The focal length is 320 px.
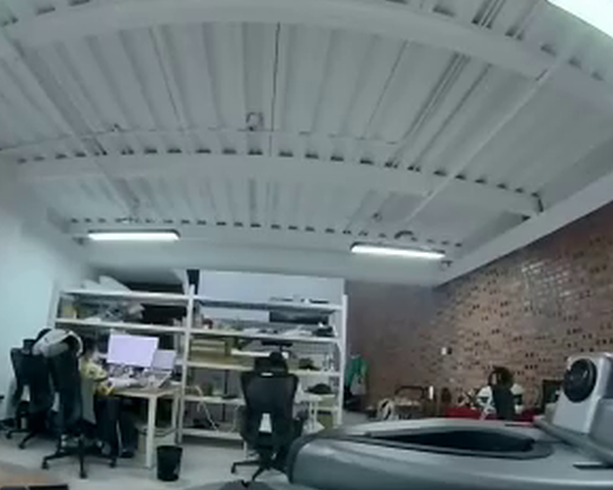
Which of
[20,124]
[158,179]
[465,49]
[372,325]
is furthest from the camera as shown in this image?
[372,325]

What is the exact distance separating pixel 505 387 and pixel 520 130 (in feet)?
6.25

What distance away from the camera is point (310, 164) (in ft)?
9.49

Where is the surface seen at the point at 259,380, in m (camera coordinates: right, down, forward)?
(-0.370, 1.127, 2.478)

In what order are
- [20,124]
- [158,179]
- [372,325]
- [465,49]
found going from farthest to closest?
[372,325]
[158,179]
[20,124]
[465,49]

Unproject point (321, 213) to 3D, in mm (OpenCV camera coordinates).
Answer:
(178, -380, 3881)

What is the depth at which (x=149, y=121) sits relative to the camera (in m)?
2.34

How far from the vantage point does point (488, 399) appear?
8.285 ft

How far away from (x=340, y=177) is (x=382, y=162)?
402mm

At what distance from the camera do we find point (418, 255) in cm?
382.7

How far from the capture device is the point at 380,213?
3803 mm

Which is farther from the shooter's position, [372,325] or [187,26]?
[372,325]

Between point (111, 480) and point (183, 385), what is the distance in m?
1.46

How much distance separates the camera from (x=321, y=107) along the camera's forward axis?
232.5 cm

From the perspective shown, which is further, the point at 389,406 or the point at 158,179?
the point at 389,406

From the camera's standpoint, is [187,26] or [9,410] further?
[9,410]

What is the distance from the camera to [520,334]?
10.062 feet

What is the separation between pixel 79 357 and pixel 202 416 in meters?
1.87

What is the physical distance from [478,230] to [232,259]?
10.725ft

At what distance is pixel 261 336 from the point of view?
12.045 feet

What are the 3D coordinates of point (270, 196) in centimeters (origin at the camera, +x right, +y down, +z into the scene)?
(-38.1, -53.6, 350.7)

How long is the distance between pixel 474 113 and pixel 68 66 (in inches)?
110.16

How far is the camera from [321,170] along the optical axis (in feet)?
9.52
